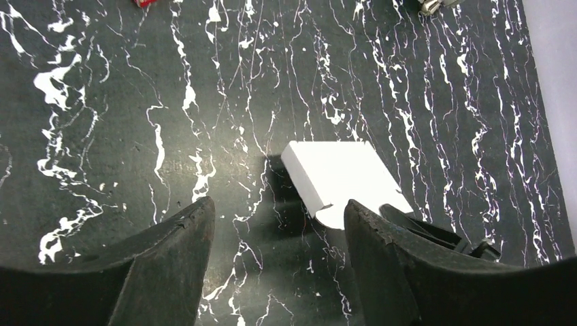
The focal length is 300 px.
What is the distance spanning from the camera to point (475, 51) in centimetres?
54.4

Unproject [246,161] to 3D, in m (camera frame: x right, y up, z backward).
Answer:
(-0.042, 0.005, -0.343)

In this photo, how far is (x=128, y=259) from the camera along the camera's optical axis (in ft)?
0.228

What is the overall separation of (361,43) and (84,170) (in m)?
0.393

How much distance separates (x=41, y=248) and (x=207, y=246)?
22.2cm

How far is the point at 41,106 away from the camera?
10.68 inches

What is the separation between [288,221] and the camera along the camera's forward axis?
0.354 m

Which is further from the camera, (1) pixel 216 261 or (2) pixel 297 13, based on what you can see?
(2) pixel 297 13

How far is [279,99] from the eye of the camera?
1.214 ft

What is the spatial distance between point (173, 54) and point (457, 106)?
45.9 cm

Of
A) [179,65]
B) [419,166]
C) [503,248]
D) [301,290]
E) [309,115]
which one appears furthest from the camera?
[503,248]

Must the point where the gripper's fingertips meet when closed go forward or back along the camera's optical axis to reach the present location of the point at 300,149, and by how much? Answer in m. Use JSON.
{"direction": "forward", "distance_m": 0.171}

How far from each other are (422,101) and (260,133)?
284 mm

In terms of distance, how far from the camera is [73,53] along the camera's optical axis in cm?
28.7

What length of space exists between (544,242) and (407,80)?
16.55 inches

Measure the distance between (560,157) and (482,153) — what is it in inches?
9.81

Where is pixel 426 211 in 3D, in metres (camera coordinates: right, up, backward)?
(0.218, -0.070, -0.444)

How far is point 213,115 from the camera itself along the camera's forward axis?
0.335 meters

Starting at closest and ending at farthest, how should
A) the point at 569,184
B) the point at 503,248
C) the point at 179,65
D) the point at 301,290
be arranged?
1. the point at 179,65
2. the point at 301,290
3. the point at 503,248
4. the point at 569,184

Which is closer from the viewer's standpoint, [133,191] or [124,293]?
[124,293]

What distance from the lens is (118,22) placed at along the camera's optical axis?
307 millimetres

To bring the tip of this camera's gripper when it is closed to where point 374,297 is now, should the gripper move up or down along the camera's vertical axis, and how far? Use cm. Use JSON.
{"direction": "down", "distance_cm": 2.7}

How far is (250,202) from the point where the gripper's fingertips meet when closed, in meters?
0.194

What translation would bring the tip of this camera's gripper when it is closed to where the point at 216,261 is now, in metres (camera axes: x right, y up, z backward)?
(-0.070, -0.085, -0.166)

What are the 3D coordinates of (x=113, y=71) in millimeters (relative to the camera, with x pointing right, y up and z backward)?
(-174, 97, -299)

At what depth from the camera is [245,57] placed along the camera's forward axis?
0.359 metres

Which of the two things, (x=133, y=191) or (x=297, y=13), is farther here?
(x=297, y=13)
